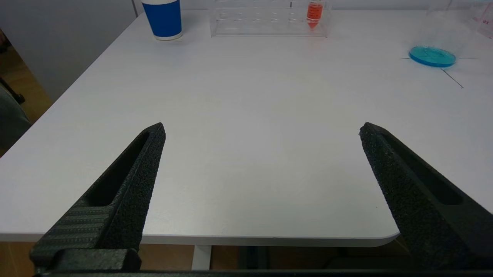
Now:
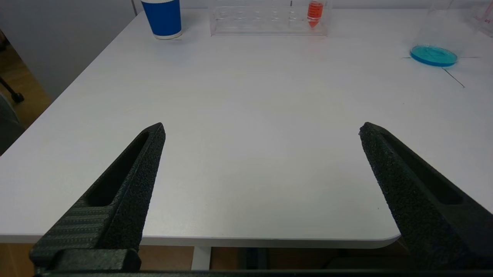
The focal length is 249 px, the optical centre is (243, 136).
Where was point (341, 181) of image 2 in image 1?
[340, 181]
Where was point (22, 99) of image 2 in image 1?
[23, 100]
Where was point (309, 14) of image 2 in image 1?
[309, 16]
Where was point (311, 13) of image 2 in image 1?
[311, 14]
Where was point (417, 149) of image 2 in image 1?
[416, 149]
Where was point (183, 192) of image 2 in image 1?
[183, 192]
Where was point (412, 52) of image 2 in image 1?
[411, 53]
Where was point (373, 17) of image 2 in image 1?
[373, 19]
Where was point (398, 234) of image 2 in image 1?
[397, 232]
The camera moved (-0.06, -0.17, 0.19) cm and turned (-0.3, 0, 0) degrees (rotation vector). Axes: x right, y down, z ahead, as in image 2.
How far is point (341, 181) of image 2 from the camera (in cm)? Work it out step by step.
Same point in image 1: (340, 181)
Lens distortion: small
With the camera's turn undone = (340, 181) rotated by (0.3, 0, 0) degrees = (340, 180)
Shift in x = 340 - 341 = -1 px, too small to triangulate
Depth by eye ≈ 25.1 cm
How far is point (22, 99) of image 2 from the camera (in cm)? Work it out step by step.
Same point in image 1: (23, 100)
Lens distortion: small
With the camera's turn undone = (23, 100) rotated by (0.3, 0, 0) degrees = (23, 99)
Shift in x = 23 - 22 = 1 px, too small to triangulate
Depth by eye ≈ 165.6 cm
